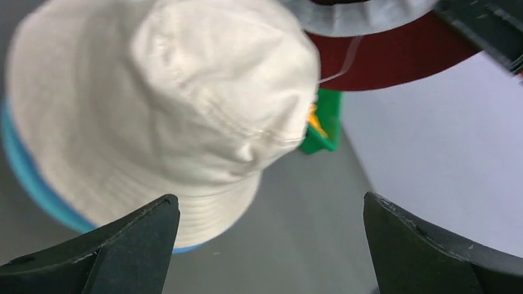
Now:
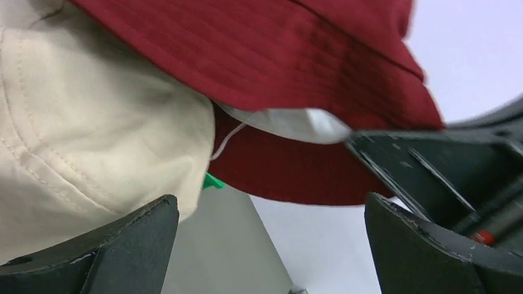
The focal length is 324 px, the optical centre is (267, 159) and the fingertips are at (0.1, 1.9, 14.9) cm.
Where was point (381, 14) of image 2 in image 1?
out of view
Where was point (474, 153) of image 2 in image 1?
out of view
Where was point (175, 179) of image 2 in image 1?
[285, 109]
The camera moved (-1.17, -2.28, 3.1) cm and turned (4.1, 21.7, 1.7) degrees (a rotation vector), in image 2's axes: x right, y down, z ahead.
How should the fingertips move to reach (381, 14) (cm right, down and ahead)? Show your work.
Same point in image 1: out of view, so can't triangulate
Estimated depth ≈ 16.7 cm
Right of the camera = (x - centre x) * depth / focal length = (381 - 267) * 16.7 / 324 = 5.9 cm
Down from the camera = (y - centre y) * depth / focal length = (14 - 159) * 16.7 / 324 = -7.5 cm
Offset = (right, down, depth) - fingertips = (5.9, -7.5, 16.7) - (0.1, 1.9, 14.9) = (5.8, -9.4, 1.8) cm
If I closed now, would that point be between the fingertips? no
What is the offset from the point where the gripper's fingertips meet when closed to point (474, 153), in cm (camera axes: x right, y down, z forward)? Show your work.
Same point in image 1: out of view, so can't triangulate
Estimated depth ≈ 18.1 cm
Right of the camera = (x - centre x) * depth / focal length = (474 - 267) * 18.1 / 324 = 11.6 cm
Down from the camera = (y - centre y) * depth / focal length = (153 - 159) * 18.1 / 324 = -0.3 cm
Offset = (right, down, depth) - fingertips = (11.6, -0.3, 18.1) - (0.1, 1.9, 14.9) = (11.5, -2.2, 3.2) cm
If I closed now, would that point be between the fingertips? no
